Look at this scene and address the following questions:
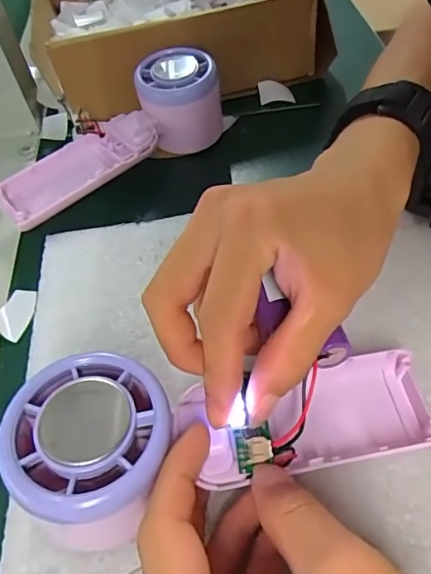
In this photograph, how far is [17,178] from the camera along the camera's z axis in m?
0.322

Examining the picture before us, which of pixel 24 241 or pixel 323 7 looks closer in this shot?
pixel 24 241

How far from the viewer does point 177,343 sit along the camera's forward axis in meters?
0.200

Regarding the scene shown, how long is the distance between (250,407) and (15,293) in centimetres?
17.0

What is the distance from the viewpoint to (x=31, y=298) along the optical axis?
289 millimetres

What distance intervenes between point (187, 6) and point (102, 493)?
426 millimetres

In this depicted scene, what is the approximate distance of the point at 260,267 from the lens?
0.583ft

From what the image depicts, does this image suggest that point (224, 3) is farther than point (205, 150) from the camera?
Yes

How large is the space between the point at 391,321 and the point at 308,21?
0.800ft

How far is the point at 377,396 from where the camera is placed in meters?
0.224

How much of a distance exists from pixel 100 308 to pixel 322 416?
0.419 feet

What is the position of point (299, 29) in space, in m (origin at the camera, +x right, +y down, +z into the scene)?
(0.064, -0.198, 0.354)

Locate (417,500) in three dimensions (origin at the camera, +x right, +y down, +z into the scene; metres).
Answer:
(0.081, 0.085, 0.204)

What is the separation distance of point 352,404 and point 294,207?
0.315 feet

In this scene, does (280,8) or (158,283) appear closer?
(158,283)

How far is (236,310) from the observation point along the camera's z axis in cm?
17.9

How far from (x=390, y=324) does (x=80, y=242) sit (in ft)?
0.596

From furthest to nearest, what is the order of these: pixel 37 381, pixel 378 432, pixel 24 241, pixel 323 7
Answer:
pixel 323 7 → pixel 24 241 → pixel 378 432 → pixel 37 381

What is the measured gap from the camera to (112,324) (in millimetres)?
266

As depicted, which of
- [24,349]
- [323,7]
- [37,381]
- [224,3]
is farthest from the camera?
[224,3]

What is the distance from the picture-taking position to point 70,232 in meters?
0.303

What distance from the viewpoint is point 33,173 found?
325mm

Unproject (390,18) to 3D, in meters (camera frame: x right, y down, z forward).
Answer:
(0.296, -0.457, 0.774)
